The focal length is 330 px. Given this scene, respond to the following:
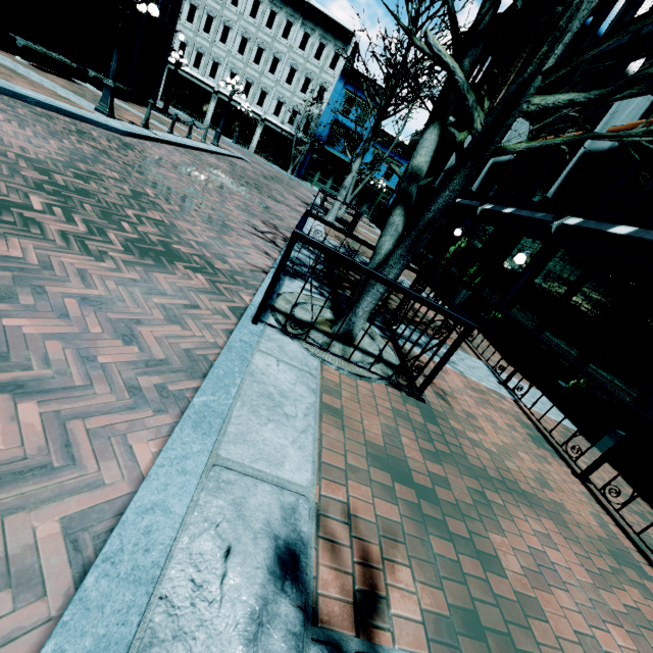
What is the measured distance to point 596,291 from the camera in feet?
24.6

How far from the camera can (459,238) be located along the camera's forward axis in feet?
49.2

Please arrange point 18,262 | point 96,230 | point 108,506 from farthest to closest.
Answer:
point 96,230, point 18,262, point 108,506

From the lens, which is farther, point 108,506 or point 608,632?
point 608,632

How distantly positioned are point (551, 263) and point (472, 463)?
328 inches

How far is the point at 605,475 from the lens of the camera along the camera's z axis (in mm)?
4590

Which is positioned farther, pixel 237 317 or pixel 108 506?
pixel 237 317

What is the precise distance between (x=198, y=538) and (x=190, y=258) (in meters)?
3.57

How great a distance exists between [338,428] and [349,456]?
27cm

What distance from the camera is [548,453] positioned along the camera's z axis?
14.0 feet

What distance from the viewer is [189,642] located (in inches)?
45.3

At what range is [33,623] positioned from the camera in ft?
3.65

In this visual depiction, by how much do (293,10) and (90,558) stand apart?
41.1m

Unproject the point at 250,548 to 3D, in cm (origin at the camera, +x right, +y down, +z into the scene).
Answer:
(-35, 102, 151)

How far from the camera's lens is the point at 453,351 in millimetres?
3424

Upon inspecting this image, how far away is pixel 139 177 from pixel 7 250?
14.6 feet

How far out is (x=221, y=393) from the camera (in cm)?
224

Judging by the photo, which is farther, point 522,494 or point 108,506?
point 522,494

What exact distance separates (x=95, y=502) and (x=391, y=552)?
1.56 meters

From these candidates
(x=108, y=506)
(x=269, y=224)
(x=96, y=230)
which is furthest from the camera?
(x=269, y=224)

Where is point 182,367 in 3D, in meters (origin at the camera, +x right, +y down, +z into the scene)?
(-1.10, 0.32, 2.50)

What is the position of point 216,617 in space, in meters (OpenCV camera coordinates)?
(-0.42, 1.11, 1.24)

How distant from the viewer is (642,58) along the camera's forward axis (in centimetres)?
942
